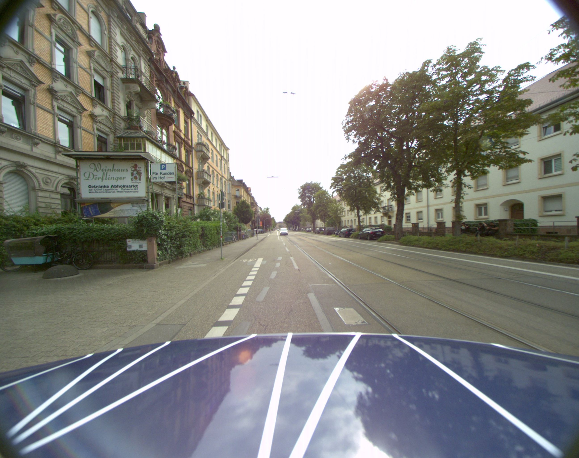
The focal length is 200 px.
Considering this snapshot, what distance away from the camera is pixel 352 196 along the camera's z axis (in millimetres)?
28122

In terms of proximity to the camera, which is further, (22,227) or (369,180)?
(369,180)

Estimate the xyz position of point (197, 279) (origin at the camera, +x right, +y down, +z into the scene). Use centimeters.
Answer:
(-327, 169, 717)

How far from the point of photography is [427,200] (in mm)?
28503

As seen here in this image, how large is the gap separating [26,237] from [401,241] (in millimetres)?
21852

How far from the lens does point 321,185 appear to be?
58240 mm

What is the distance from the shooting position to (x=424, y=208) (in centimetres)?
2923

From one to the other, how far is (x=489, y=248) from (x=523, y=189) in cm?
1315

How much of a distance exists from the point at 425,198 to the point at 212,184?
33.4m

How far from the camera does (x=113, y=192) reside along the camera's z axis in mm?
8086

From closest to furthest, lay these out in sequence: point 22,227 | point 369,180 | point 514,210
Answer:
point 22,227 < point 514,210 < point 369,180

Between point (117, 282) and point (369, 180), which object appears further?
point (369, 180)

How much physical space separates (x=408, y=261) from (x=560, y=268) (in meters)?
4.67

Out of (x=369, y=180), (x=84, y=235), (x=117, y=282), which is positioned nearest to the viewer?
(x=117, y=282)

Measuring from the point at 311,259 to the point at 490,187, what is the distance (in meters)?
21.6

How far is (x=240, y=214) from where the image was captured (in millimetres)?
49501

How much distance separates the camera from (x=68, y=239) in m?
7.57

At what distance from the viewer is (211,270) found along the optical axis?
8.54 metres

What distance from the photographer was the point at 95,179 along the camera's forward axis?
8026 mm

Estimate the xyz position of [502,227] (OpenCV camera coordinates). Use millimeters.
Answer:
(14206, -269, 13645)

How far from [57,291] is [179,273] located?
3.16m

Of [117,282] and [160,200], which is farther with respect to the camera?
[160,200]

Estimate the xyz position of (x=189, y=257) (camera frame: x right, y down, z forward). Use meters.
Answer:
(-5.63, 1.44, 11.31)
